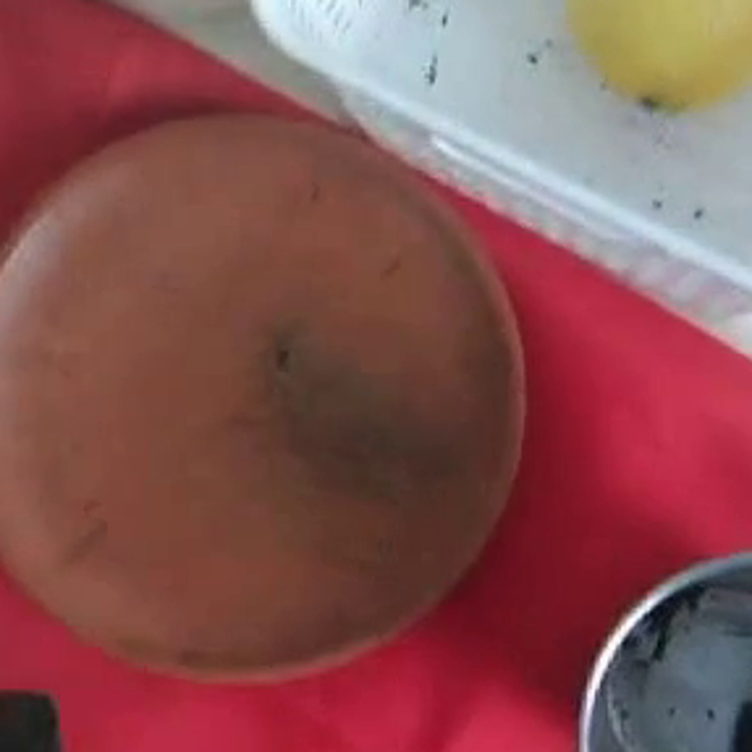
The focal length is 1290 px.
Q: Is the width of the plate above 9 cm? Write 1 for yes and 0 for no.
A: 1
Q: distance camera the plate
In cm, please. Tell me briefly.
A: The plate is at a depth of 34.1 cm.
